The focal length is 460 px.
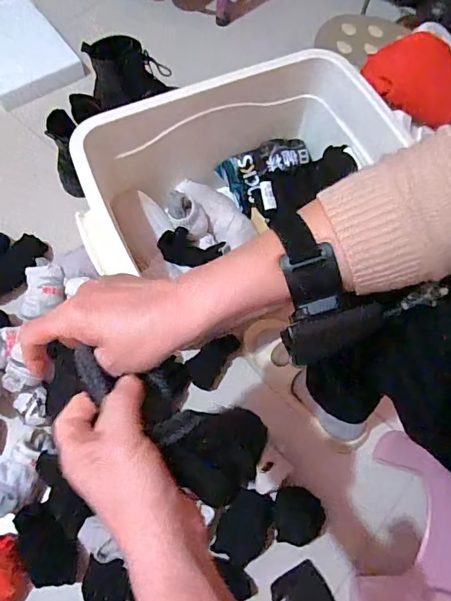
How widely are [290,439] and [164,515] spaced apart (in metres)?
0.533

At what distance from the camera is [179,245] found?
73.4cm

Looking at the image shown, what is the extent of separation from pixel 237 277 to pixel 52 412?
0.523 m

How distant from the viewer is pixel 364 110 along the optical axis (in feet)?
2.369

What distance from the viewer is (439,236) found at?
0.303 meters

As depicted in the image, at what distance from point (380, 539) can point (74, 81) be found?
3.563ft

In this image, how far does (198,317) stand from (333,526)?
541 millimetres

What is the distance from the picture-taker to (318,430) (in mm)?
742

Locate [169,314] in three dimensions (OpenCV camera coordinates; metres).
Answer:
(-0.039, 0.010, 0.315)

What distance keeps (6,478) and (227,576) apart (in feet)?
1.158

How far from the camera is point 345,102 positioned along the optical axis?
74.3 centimetres

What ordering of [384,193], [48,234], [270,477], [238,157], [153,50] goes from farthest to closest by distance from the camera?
[153,50]
[48,234]
[238,157]
[270,477]
[384,193]

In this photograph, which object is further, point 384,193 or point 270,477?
point 270,477

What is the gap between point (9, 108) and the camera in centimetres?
100.4

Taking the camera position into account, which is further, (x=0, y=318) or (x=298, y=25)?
(x=298, y=25)

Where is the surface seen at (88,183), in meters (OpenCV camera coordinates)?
(-0.190, -0.162, 0.623)

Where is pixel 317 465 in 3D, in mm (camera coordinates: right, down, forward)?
(146, 266, 742)

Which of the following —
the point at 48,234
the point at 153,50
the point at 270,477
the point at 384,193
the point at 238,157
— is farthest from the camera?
the point at 153,50

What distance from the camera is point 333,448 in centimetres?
75.6

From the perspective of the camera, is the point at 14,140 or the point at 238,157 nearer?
the point at 238,157

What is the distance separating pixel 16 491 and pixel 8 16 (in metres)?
1.024

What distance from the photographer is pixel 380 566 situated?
2.225ft

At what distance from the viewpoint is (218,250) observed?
2.501 feet
